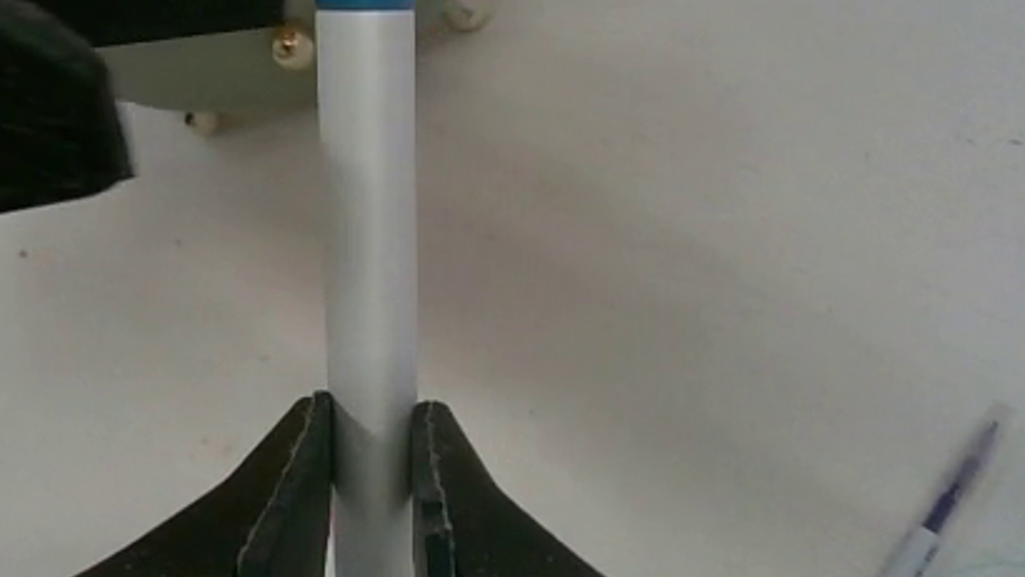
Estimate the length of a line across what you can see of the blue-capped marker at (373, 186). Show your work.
Actual size ≈ 1.2 cm
Edge pixels: (326, 188), (416, 186)
Size in the image = √((416 − 326)² + (188 − 186)²) = 90 px
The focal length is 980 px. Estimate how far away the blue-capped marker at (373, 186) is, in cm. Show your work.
Depth = focal length × actual size ÷ size in the image = 980 × 1.2 ÷ 90 = 13.1 cm
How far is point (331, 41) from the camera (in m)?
0.124
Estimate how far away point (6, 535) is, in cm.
46.0
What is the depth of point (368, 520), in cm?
14.2
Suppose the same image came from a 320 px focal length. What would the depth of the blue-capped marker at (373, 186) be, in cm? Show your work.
Depth = focal length × actual size ÷ size in the image = 320 × 1.2 ÷ 90 = 4.3 cm
